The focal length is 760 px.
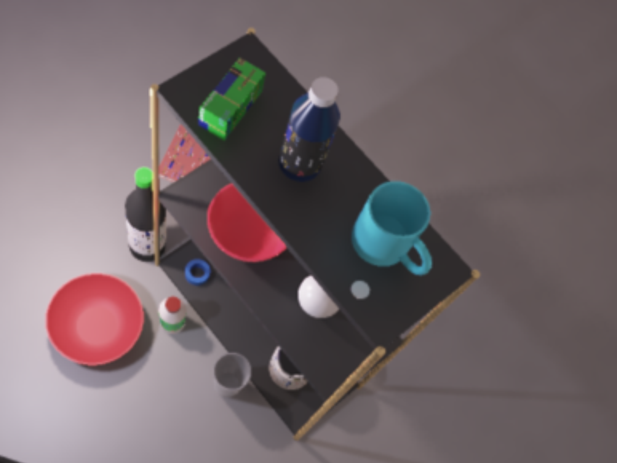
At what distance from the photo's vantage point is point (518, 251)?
1.714 m

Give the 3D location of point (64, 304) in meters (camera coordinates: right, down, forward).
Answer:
(-0.477, 0.142, 1.458)

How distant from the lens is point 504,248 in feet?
5.613

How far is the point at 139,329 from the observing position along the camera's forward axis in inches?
56.46

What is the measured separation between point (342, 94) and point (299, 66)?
0.408 feet

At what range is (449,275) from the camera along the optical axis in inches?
37.82

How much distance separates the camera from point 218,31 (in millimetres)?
1824

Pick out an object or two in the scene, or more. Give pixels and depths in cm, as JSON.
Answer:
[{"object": "box", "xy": [230, 98], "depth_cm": 96.3}, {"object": "bottle", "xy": [310, 131], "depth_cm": 87.7}, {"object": "mug", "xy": [395, 217], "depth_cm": 97.4}]

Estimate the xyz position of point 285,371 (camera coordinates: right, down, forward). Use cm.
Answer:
(-4.3, 25.7, 139.4)

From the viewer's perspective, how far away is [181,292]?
5.019ft

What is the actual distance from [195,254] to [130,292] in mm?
165

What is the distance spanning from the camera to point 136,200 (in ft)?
4.437

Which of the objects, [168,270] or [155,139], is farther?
[168,270]

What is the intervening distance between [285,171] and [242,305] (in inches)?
24.13

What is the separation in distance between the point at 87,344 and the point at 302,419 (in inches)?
17.49

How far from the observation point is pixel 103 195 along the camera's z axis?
5.232 ft
